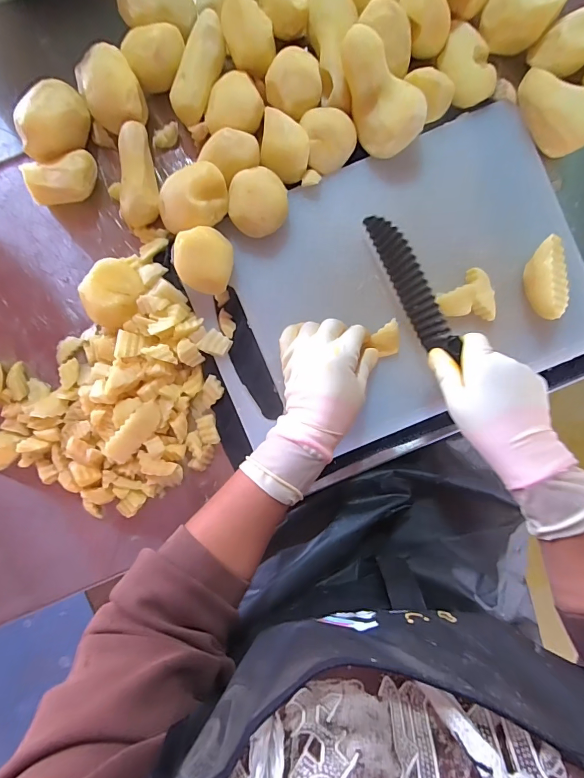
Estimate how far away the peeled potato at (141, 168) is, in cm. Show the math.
Opposite edges: (136, 121), (138, 229)
True span ≈ 11.1 cm
Span in the image = √((138 − 136)² + (229 − 121)²) = 108 px
Focal length ≈ 400 px
Depth = focal length × true span ÷ span in the image = 400 × 11.1 ÷ 108 = 41.1 cm
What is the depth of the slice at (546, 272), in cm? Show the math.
Opposite edges: (548, 236), (558, 319)
True span ≈ 8.2 cm
Span in the image = √((558 − 548)² + (319 − 236)²) = 84 px
Depth = focal length × true span ÷ span in the image = 400 × 8.2 ÷ 84 = 39.0 cm
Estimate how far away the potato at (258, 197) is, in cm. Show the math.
Opposite edges: (258, 166), (258, 238)
True span ≈ 7.4 cm
Span in the image = 238 − 166 = 72 px
Depth = focal length × true span ÷ span in the image = 400 × 7.4 ÷ 72 = 41.1 cm
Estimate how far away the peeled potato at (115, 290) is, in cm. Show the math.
Opposite edges: (111, 257), (111, 332)
True span ≈ 7.7 cm
Span in the image = 332 − 257 = 75 px
Depth = focal length × true span ÷ span in the image = 400 × 7.7 ÷ 75 = 41.1 cm
